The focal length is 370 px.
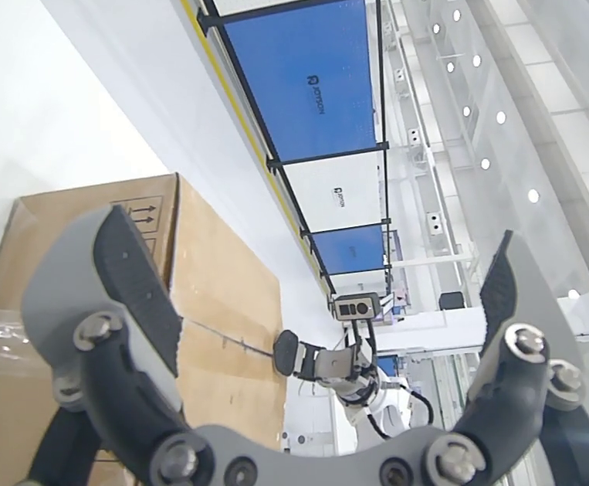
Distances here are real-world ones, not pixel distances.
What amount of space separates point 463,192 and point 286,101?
530.3 centimetres

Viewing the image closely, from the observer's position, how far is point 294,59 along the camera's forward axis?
2.50 meters

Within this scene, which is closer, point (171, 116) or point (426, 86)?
point (171, 116)

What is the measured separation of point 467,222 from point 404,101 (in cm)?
265.7

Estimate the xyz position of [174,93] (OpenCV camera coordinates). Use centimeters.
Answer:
(-61.9, -77.0, 187.0)

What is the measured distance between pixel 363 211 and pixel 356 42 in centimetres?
205.4

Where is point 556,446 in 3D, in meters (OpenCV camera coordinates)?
(0.054, 0.042, 0.073)

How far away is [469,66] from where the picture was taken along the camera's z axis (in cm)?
676.9

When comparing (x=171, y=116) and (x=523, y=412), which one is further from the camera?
(x=171, y=116)

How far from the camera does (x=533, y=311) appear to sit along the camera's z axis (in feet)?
0.29

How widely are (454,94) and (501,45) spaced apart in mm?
1295

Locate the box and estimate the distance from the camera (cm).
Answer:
(218, 280), 36.1 cm

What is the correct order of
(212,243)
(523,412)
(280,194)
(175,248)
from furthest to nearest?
(280,194) → (212,243) → (175,248) → (523,412)

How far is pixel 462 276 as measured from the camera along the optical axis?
6726 mm

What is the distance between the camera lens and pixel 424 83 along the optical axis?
719.2 cm

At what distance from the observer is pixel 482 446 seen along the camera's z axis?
2.56 inches

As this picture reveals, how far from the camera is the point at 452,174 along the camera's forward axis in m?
7.03

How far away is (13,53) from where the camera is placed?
0.34 meters
